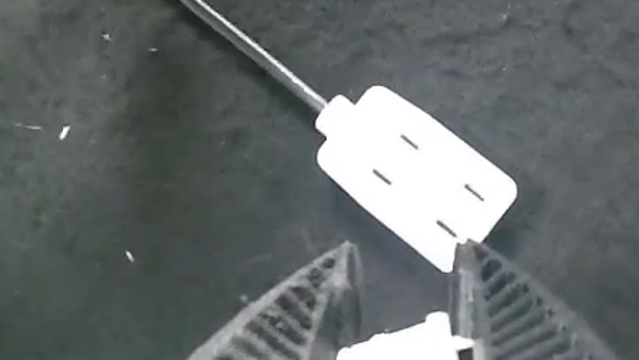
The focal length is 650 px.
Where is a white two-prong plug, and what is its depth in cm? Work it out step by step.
Location: (391, 157)
Opposite edges: (327, 104), (488, 233)
Apparent size = sqrt((488 - 327)^2 + (233 - 104)^2) = 206 px
True size: about 5.7 cm
Distance from the camera = focal length * true size / apparent size = 650 * 5.7 / 206 = 18.0 cm
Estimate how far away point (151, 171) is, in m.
0.19
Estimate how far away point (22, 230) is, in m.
0.18
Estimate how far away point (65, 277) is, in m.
0.18
